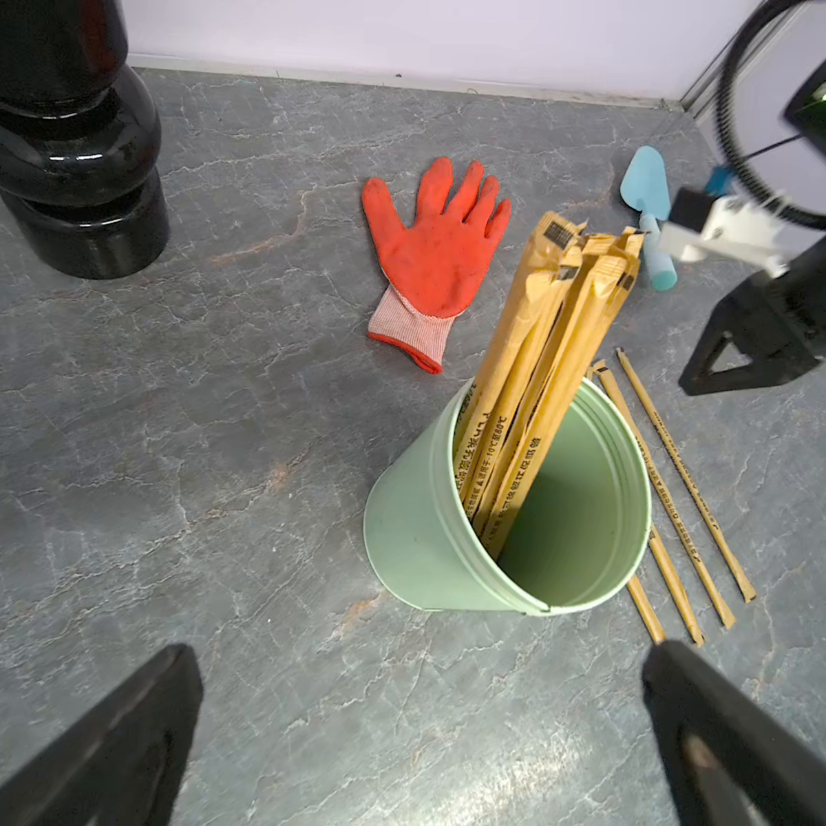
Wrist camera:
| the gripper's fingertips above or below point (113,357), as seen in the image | Below. |
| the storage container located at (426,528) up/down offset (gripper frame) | 52 mm down. |
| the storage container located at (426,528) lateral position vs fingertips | 6 mm to the right. |
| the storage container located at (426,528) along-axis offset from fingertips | 100 mm. |
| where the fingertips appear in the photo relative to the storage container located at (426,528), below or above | Below. |
